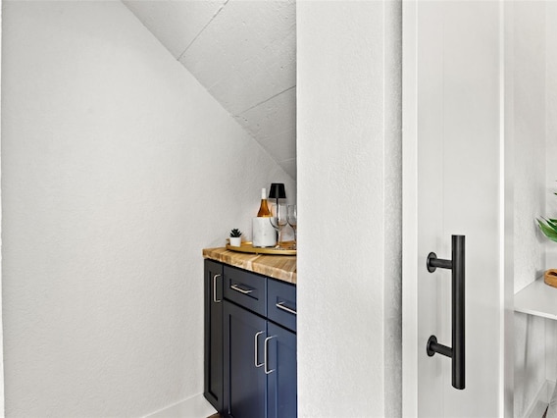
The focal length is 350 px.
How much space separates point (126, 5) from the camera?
1.68 metres

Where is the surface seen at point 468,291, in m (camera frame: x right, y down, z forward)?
(0.47, 0.20, 0.86)

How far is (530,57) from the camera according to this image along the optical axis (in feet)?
4.65

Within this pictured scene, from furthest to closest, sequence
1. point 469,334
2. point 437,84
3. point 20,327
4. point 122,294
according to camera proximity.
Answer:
1. point 122,294
2. point 20,327
3. point 469,334
4. point 437,84

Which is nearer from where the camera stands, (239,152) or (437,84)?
(437,84)

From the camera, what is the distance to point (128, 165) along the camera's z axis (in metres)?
1.67

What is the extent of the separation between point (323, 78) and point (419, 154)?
280 mm

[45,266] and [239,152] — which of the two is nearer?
[45,266]

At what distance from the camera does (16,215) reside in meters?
1.40

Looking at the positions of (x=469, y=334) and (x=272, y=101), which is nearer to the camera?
(x=469, y=334)

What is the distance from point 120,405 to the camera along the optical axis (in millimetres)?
1653

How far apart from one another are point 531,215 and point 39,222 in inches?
80.5

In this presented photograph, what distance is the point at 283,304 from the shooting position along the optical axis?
4.31 ft

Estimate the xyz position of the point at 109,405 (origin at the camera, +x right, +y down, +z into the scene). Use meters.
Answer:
(-0.76, 0.89, 1.62)

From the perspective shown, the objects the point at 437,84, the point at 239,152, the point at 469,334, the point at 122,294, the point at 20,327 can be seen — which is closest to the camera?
the point at 437,84

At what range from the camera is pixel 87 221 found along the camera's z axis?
1565 mm

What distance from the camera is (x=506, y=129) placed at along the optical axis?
105 cm

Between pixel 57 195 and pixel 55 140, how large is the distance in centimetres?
23

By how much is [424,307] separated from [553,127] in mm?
1460

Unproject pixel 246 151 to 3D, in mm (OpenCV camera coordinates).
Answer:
(-182, -331, 2051)

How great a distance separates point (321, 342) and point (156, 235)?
3.88 feet

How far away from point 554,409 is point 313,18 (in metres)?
0.94

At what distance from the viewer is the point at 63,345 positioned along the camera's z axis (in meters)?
1.51
